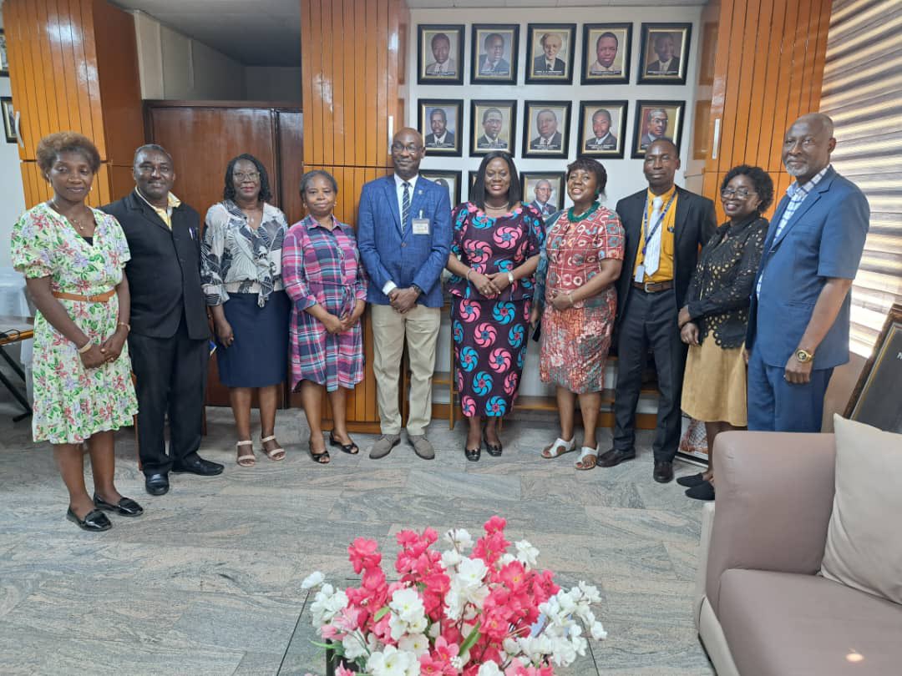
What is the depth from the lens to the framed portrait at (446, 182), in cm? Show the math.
Edge pixels: (421, 169), (455, 206)
Actual size across the view ≈ 34.6 cm
Size in the image = √((455 - 421)² + (206 - 169)²) = 50 px
Focal length ≈ 620 px
Depth = focal length × actual size / size in the image = 620 × 34.6 / 50 = 429.0 cm
